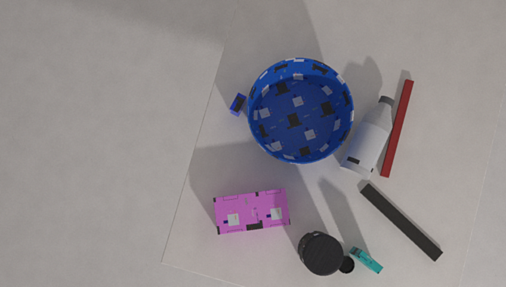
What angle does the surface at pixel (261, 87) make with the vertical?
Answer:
14 degrees.
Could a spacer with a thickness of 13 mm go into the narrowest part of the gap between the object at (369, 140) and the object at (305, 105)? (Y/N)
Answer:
Y.
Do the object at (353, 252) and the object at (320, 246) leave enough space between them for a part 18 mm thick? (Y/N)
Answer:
Y.
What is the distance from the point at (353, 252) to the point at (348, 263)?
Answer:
40 mm.
